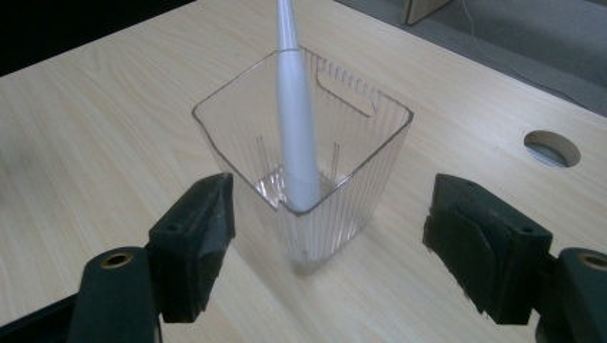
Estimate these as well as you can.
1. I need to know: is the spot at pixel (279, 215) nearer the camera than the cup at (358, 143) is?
yep
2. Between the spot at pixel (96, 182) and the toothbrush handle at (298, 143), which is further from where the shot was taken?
spot at pixel (96, 182)
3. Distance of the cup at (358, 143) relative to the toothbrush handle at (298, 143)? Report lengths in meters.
0.047
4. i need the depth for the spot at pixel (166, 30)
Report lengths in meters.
0.467
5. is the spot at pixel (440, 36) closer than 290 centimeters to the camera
yep
